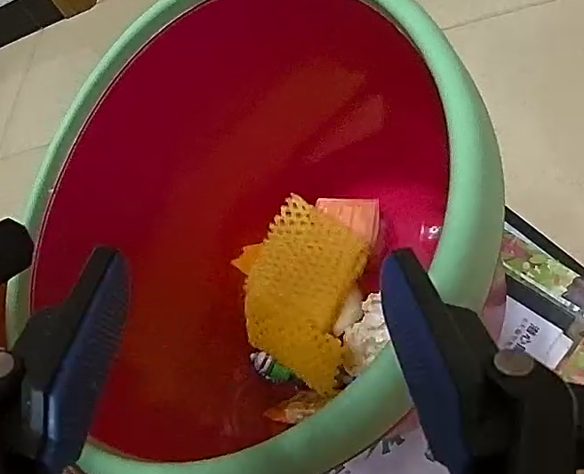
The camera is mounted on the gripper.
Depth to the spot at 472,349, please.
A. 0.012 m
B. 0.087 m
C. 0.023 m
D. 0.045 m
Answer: B. 0.087 m
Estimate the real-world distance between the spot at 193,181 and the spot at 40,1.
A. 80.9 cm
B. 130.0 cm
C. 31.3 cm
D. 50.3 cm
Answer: B. 130.0 cm
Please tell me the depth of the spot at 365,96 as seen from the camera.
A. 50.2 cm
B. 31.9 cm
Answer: B. 31.9 cm
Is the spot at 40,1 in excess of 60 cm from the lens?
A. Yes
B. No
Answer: A. Yes
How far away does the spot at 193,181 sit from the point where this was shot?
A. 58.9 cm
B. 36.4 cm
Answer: B. 36.4 cm
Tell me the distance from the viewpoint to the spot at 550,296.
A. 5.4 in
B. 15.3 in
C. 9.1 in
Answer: B. 15.3 in
